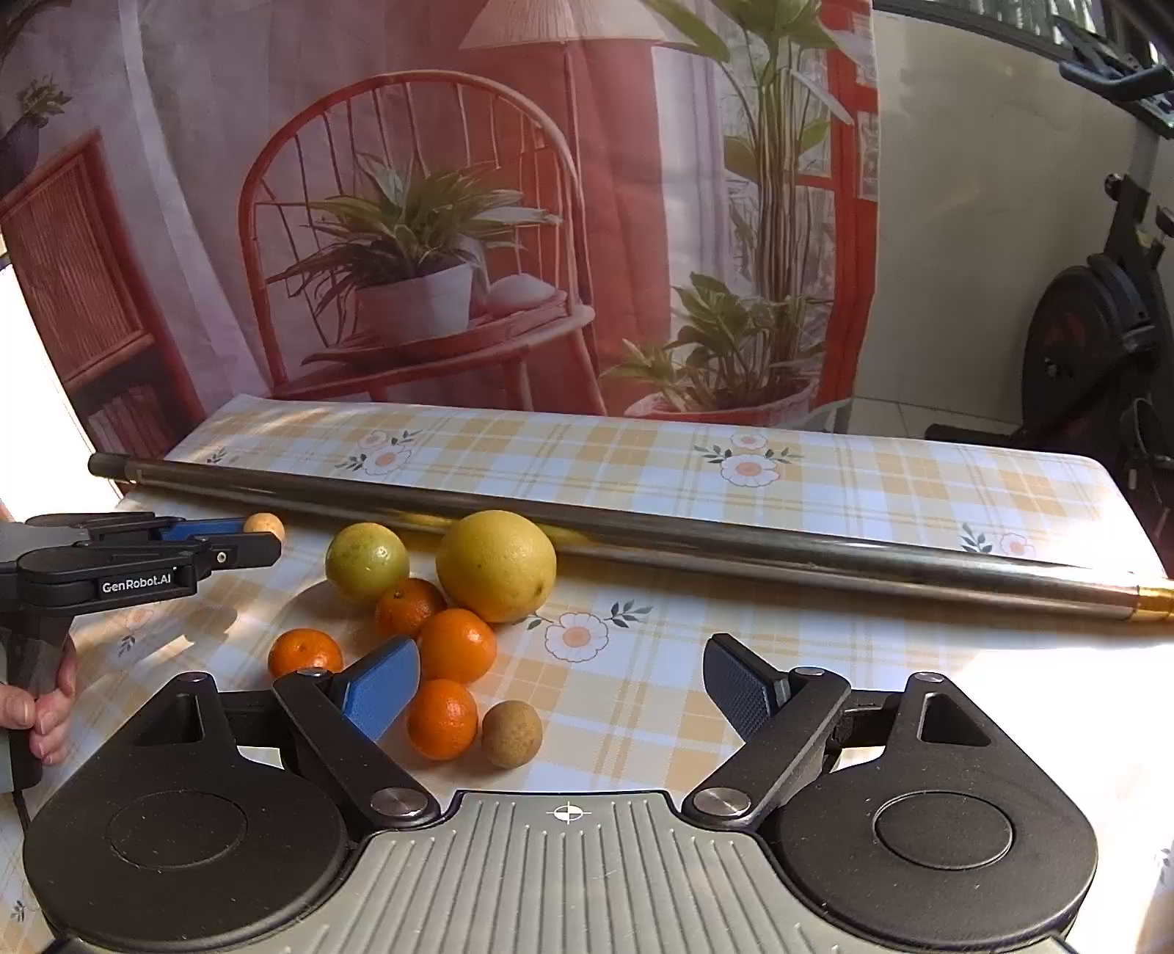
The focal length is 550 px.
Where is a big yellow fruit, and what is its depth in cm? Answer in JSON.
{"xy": [495, 561], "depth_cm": 24.9}
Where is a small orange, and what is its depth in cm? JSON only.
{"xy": [442, 713], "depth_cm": 21.0}
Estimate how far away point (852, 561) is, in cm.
24.2
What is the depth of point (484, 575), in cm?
24.9
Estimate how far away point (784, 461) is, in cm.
35.0
